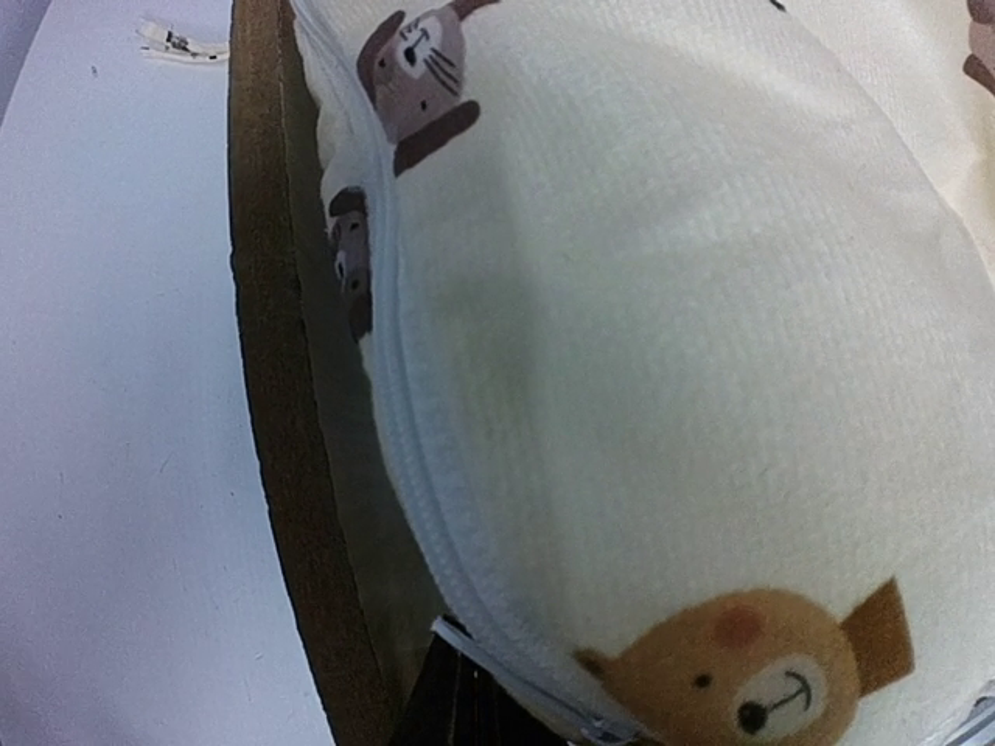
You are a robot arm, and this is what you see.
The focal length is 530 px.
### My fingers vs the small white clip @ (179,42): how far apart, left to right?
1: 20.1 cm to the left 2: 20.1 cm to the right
1

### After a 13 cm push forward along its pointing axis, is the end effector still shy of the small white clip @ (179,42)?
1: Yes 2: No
1

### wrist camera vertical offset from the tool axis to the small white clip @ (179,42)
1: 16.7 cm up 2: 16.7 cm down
1

